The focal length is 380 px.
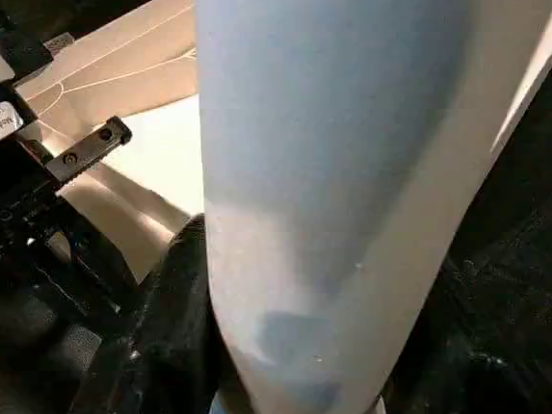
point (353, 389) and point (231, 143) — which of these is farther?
point (353, 389)

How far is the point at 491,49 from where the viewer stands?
0.041m

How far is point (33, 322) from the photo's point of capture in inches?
7.19

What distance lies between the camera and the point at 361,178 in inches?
1.89

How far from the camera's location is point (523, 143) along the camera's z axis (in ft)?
0.763

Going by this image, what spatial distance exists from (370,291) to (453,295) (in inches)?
0.92

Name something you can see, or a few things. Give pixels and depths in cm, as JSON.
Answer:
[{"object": "leg", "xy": [325, 191], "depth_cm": 4.9}]

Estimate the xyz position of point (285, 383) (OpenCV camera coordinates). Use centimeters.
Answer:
(0.2, 3.3, 7.1)

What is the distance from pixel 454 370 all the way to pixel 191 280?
0.049 m

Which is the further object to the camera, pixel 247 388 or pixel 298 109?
pixel 247 388

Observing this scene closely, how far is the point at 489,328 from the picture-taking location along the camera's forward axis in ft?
0.215

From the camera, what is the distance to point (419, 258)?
0.192ft

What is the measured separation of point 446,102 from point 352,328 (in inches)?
1.50

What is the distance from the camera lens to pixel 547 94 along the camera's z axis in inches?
10.26

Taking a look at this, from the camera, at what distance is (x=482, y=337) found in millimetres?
64

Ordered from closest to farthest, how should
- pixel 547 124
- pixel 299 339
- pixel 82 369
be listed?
pixel 299 339 → pixel 82 369 → pixel 547 124

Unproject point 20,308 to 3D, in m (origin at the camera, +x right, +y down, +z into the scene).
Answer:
(-0.129, 0.051, 0.188)

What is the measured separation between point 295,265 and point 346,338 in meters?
0.018
